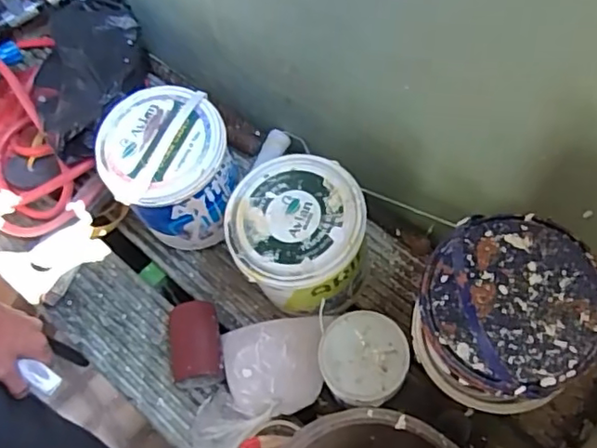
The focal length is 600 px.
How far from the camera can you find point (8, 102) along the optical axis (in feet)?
3.472

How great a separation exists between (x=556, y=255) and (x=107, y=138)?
0.591 metres

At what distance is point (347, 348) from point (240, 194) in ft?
0.775

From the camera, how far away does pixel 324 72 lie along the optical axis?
29.16 inches

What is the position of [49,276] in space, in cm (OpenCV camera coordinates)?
(-38.9, 8.2, 93.1)

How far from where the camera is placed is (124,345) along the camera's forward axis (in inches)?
35.09

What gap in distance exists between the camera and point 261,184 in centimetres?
76.7

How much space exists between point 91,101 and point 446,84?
522 millimetres

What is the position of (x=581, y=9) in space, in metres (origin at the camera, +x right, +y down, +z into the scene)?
(0.214, -0.162, 0.449)

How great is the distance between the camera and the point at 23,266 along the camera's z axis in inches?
37.92

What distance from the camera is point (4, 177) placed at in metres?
1.007

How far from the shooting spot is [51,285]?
3.028 feet

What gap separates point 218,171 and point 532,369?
0.491 meters

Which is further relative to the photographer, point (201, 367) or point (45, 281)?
point (45, 281)

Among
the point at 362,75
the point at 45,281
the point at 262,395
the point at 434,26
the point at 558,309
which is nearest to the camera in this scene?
the point at 558,309

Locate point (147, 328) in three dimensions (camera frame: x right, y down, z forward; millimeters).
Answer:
(-229, 158, 901)

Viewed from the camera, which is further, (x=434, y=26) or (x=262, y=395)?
(x=262, y=395)

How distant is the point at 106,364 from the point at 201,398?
6.08 inches

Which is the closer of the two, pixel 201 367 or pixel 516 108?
pixel 516 108

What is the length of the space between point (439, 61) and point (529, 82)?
3.75 inches

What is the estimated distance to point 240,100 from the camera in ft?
3.259

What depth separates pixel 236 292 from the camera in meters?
0.921

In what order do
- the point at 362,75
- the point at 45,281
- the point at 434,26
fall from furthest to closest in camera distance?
the point at 45,281, the point at 362,75, the point at 434,26
